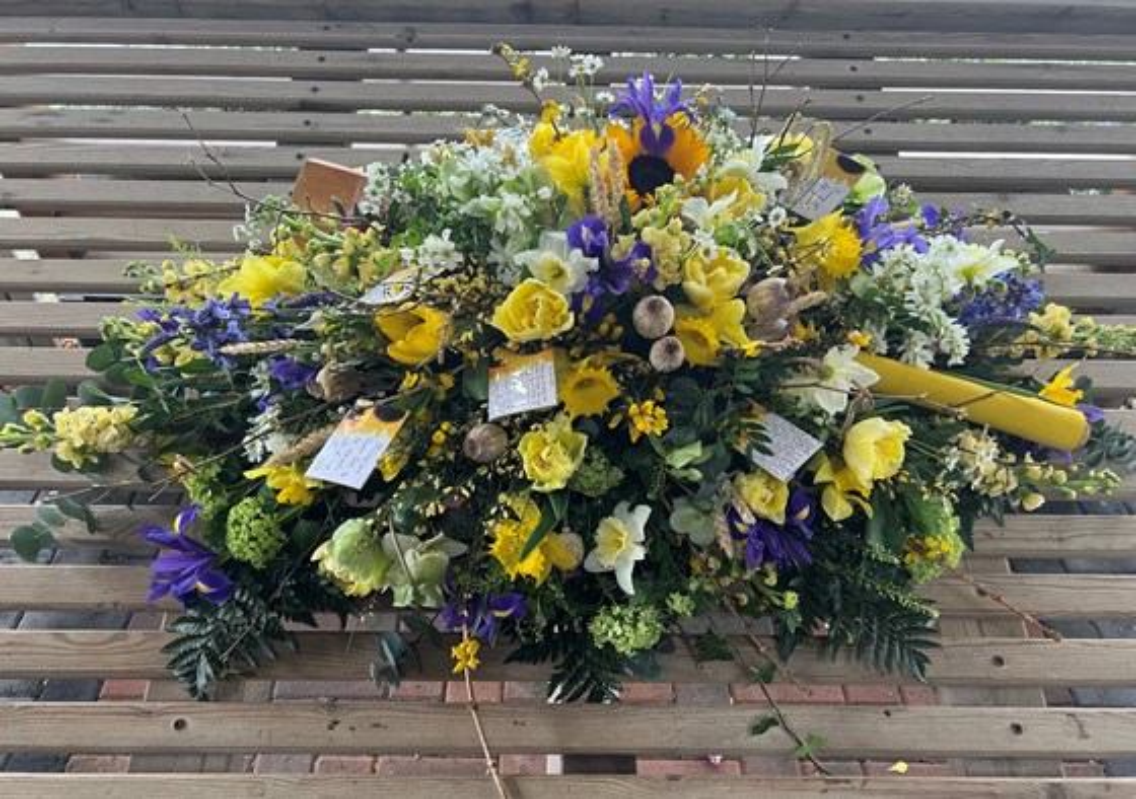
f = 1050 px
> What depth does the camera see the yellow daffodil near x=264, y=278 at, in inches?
41.9in
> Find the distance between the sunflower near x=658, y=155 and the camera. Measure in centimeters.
103.5cm
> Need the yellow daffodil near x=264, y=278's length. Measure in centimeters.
9.1cm
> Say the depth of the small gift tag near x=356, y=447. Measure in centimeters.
94.3cm
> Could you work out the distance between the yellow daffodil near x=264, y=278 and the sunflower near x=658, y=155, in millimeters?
414mm
